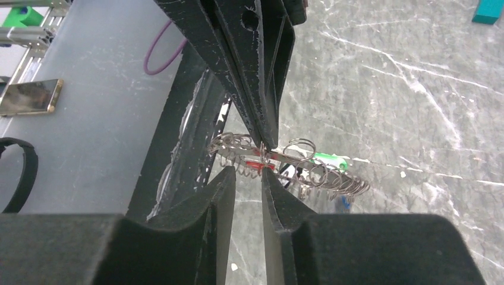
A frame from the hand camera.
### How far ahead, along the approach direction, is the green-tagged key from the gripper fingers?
11.8 cm along the approach axis.

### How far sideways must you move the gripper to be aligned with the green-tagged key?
11.3 cm right.

